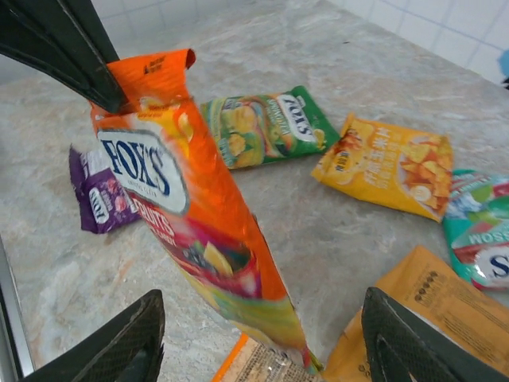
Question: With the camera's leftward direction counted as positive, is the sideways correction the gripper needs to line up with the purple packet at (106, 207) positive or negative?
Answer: Positive

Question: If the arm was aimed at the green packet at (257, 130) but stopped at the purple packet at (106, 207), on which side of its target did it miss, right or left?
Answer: Left

